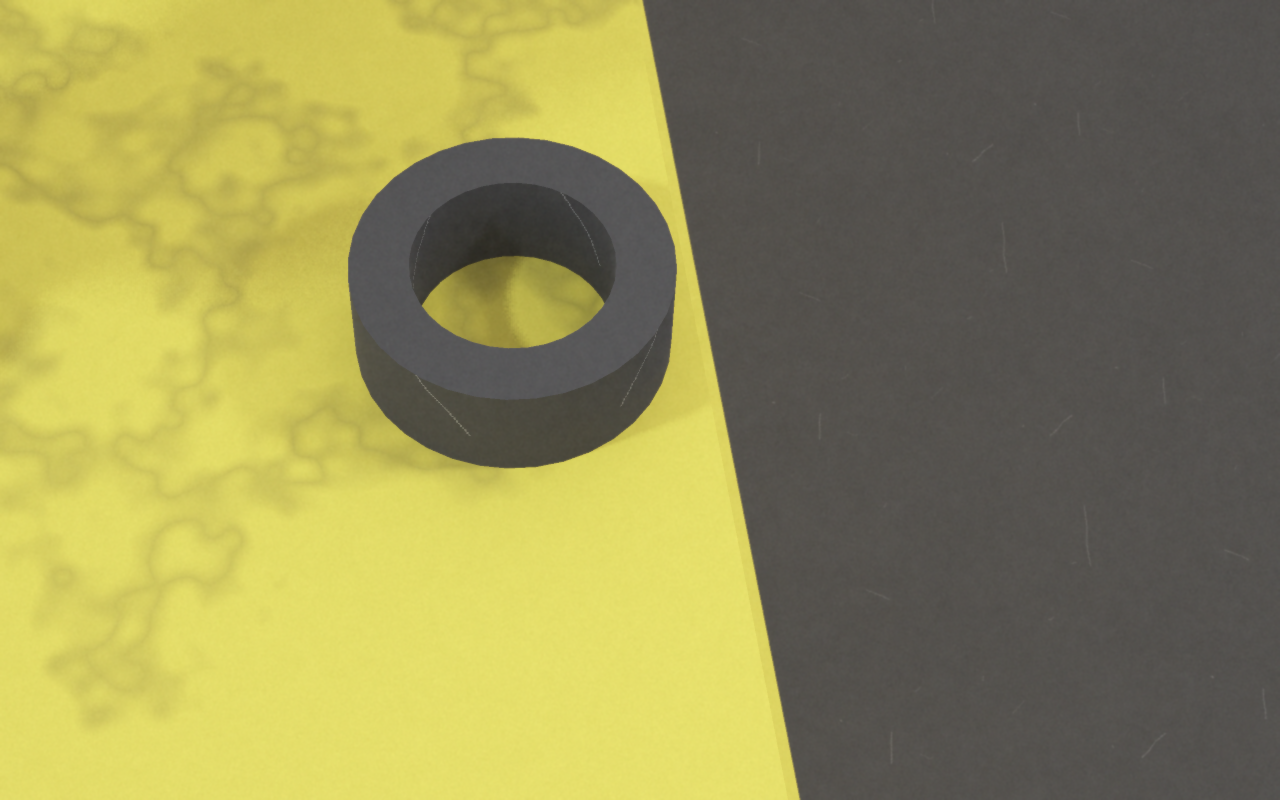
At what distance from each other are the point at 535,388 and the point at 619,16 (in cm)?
9.6

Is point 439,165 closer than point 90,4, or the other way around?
point 439,165

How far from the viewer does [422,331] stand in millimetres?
364

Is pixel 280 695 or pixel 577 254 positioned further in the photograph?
pixel 577 254

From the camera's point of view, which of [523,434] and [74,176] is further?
[74,176]

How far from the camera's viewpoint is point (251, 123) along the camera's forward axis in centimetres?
41.0

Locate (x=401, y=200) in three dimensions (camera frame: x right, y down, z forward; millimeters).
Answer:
(-37, -31, 378)

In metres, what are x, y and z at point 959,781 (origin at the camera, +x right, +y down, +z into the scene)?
(0.139, 0.166, 1.051)

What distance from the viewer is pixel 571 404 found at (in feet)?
1.186

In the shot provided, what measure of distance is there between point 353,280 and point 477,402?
1.14 inches

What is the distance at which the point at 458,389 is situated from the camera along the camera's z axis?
1.174 ft

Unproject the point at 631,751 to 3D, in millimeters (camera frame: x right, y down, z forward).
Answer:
(-1, 51, 347)

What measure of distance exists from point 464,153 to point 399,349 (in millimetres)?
39

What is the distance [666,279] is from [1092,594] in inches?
30.33

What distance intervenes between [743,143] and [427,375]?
90.4cm

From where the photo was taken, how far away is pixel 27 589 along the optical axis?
358 millimetres

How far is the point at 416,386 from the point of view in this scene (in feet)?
1.187

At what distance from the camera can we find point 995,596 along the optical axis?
3.621 feet

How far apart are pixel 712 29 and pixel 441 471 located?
0.948m

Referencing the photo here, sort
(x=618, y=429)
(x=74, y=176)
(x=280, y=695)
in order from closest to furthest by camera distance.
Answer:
(x=280, y=695), (x=618, y=429), (x=74, y=176)

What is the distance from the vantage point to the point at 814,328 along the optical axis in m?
1.185

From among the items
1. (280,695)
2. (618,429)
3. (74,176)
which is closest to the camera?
(280,695)

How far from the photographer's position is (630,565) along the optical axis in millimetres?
364
